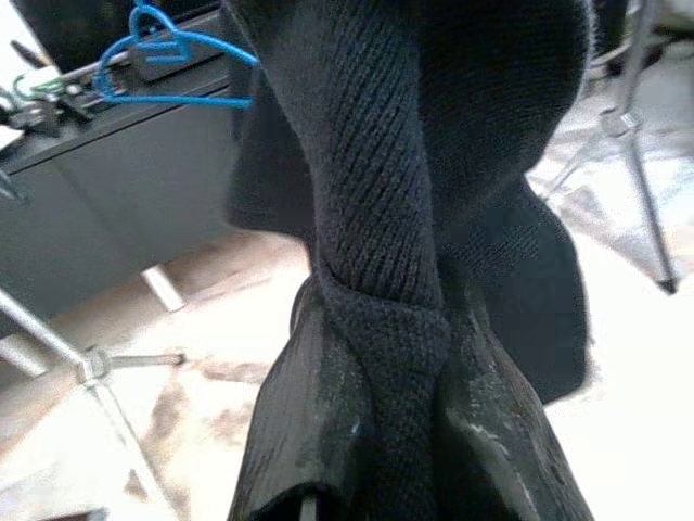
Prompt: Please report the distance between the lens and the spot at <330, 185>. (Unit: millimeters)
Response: Depth: 61 mm.

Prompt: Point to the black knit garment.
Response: <373, 206>

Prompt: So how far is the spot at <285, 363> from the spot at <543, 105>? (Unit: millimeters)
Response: Estimated: 60 mm.

